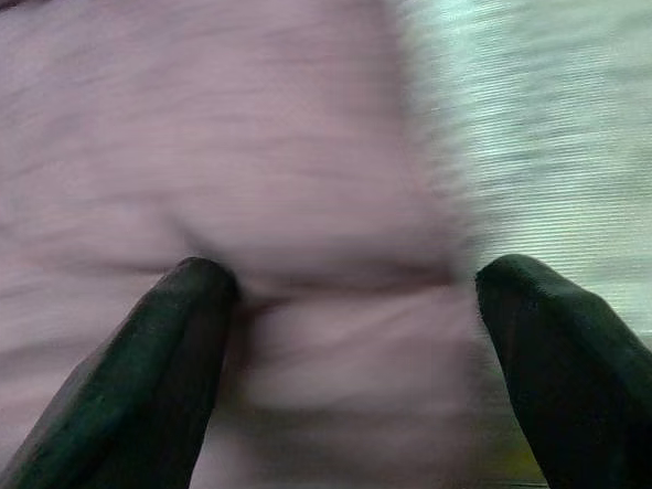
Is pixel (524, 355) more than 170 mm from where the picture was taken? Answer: no
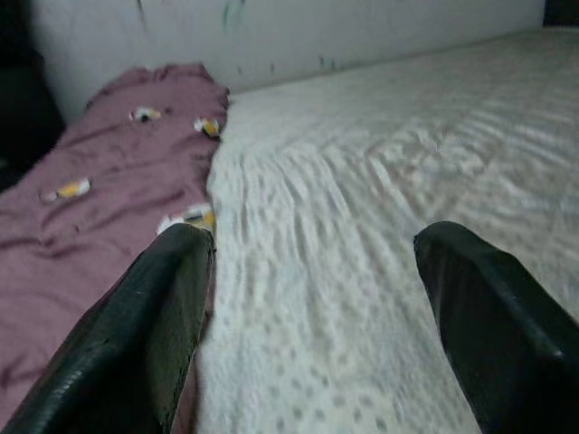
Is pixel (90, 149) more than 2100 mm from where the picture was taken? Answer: no
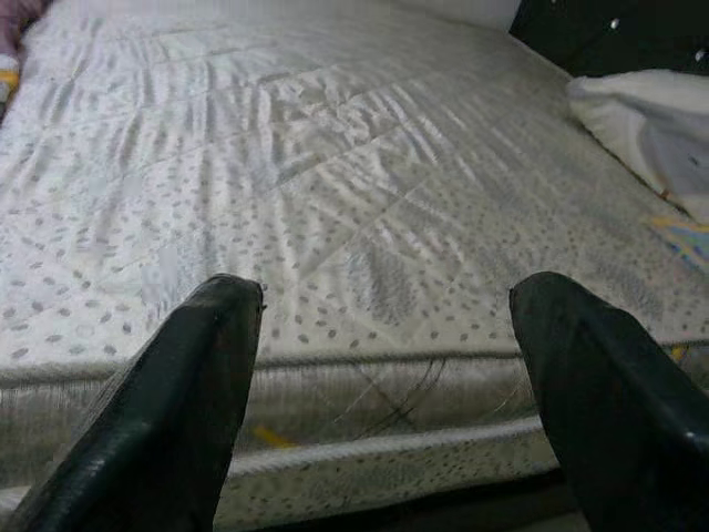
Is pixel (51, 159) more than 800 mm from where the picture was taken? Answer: no
